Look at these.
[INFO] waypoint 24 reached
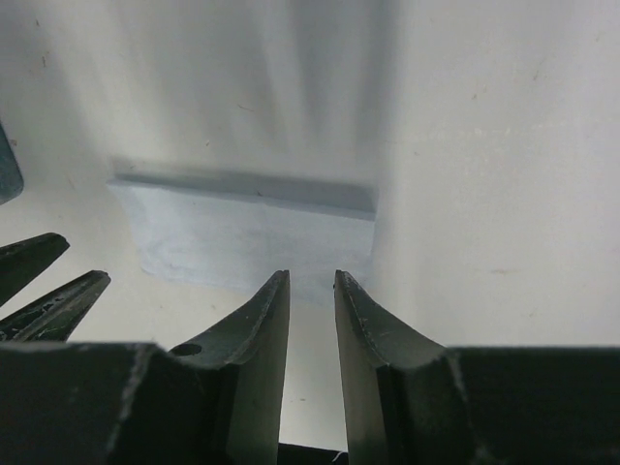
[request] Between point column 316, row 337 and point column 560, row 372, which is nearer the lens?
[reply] Point column 560, row 372 is closer.
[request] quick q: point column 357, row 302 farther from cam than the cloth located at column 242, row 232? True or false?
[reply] false
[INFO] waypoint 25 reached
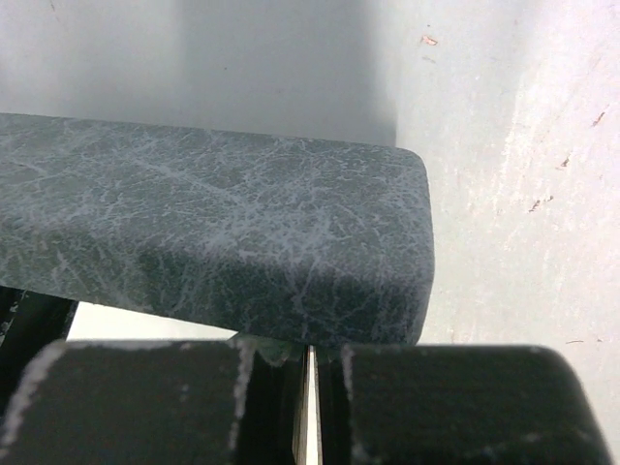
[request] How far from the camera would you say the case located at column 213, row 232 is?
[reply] That's 7.4 cm.
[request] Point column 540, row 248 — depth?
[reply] Close to 14.1 cm.
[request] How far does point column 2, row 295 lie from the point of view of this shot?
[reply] Somewhere near 12.4 cm.
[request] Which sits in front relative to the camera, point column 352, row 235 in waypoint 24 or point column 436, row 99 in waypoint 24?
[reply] Point column 436, row 99 in waypoint 24.
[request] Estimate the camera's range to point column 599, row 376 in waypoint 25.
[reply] Point column 599, row 376 in waypoint 25 sits about 15.7 cm away.
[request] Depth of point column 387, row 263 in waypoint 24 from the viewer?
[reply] Its depth is about 19.0 cm.
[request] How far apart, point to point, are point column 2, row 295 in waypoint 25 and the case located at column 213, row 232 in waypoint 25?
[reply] I get 10.0 cm.
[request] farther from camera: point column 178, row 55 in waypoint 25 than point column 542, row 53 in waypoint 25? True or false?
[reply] true
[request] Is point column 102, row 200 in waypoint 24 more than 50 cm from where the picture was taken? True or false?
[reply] false
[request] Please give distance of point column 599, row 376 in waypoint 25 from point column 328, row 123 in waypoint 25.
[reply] Roughly 15.2 cm in a straight line.
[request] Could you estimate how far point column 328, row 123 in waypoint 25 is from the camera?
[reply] Depth: 13.8 cm.
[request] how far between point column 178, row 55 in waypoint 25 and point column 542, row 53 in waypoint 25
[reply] About 12.4 cm, straight-line.
